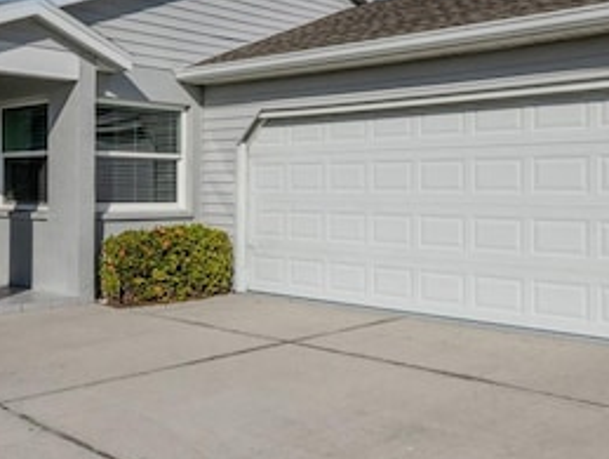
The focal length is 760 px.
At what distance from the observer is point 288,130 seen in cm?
972

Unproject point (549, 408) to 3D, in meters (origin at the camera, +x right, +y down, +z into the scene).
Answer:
(1.62, 1.16, 5.09)

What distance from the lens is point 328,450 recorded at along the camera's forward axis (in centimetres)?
438

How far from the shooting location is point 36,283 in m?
9.98

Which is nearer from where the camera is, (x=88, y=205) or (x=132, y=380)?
(x=132, y=380)

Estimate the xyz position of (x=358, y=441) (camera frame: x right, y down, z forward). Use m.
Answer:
(0.32, 1.21, 4.53)

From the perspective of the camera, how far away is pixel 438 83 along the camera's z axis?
796 cm

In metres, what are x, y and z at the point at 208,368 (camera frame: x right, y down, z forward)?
(-0.76, 1.08, 6.21)

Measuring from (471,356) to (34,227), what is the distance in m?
6.10

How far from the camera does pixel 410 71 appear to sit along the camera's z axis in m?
8.21

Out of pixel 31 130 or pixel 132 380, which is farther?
pixel 31 130

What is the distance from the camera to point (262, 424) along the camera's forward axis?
483 centimetres

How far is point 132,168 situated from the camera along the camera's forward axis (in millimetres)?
10156

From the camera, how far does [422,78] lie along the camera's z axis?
810cm

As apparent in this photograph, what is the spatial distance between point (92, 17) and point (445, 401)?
6.91 meters

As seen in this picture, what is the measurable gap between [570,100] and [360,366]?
3.22 metres

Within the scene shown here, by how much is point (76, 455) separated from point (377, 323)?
4214 millimetres

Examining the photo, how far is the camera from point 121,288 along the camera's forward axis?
919cm

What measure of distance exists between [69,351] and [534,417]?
13.1ft

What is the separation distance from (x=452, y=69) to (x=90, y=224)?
4621mm
